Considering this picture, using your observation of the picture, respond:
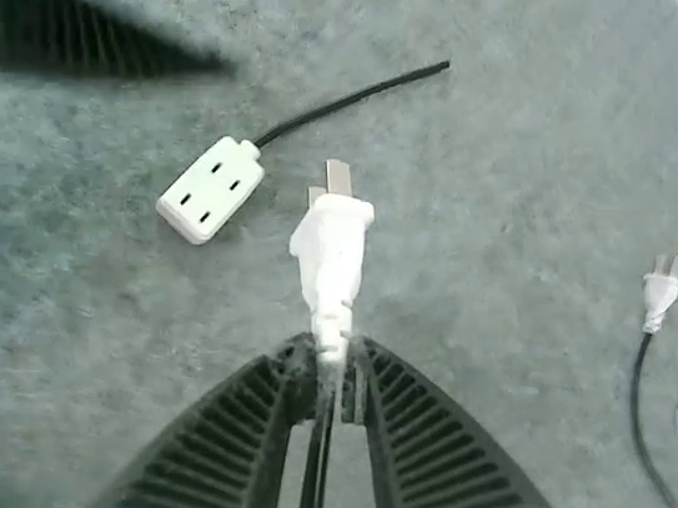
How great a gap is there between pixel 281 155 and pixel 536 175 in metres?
0.164

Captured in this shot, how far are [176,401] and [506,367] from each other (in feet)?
0.619

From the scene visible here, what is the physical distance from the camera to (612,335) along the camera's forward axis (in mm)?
360

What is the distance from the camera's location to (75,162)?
27.9cm

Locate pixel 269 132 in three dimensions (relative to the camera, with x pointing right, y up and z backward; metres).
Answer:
(-0.037, 0.065, -0.306)

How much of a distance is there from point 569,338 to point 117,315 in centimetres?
26.4

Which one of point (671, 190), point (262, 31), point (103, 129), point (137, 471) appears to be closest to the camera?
point (137, 471)

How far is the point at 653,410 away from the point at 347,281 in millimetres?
328

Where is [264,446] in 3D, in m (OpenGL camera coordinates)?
(-0.012, -0.032, -0.095)

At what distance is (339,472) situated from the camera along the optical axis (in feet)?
0.987

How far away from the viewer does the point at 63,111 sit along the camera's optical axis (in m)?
0.280

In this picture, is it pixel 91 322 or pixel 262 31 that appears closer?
pixel 91 322

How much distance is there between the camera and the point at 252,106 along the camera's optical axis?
0.306 m

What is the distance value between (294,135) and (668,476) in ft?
1.084

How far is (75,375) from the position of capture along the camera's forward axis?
0.885ft

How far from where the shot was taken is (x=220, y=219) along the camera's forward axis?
0.276 metres

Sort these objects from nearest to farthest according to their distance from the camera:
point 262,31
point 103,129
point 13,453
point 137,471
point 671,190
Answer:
point 137,471, point 13,453, point 103,129, point 262,31, point 671,190

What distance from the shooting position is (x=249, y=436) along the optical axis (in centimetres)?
9.6

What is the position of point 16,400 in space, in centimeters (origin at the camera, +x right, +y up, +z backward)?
(-14.5, -6.6, -26.2)

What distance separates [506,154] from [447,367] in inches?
5.43

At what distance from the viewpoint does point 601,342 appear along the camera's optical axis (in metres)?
0.357

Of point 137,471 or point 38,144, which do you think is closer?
point 137,471

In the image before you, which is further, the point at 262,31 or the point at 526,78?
the point at 526,78
